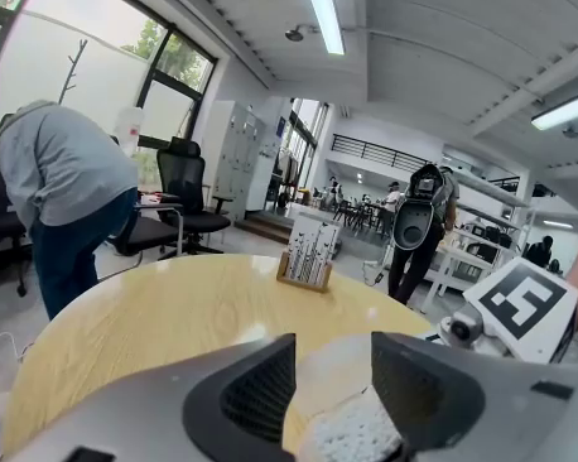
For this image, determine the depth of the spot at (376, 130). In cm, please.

Approx. 418.4cm

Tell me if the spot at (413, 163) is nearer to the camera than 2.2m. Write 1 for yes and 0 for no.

0

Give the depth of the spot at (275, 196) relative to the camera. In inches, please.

Approx. 183.7in

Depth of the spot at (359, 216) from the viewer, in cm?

Approx. 451.7cm

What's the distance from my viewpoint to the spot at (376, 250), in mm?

Approx. 3294mm

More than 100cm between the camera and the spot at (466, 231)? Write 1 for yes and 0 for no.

1

